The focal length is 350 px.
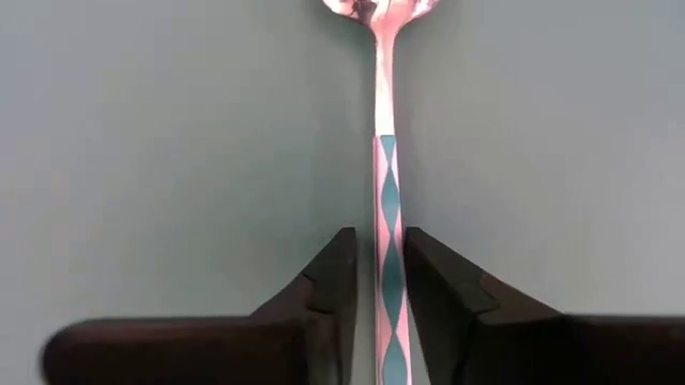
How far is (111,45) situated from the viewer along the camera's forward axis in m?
0.10

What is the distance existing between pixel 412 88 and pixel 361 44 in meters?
0.02

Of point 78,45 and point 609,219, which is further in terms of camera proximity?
point 609,219

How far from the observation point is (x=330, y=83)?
107 millimetres

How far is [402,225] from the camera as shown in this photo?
11.4 centimetres

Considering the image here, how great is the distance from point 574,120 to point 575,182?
0.069 feet

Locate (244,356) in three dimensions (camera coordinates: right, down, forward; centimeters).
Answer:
(-1.0, 1.8, 3.7)

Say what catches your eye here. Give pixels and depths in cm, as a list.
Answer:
- silver spoon (386, 214): 10.4 cm

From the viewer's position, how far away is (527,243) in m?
0.12

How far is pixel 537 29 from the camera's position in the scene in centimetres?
11.1

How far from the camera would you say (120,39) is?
100 mm

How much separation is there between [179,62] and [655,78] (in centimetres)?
15.5

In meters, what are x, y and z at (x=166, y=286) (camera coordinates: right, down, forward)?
(-0.055, 0.030, 0.108)

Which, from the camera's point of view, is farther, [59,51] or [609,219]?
[609,219]

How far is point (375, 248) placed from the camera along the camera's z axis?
10.9 centimetres

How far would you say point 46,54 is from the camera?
9.8 centimetres

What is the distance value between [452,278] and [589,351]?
36mm
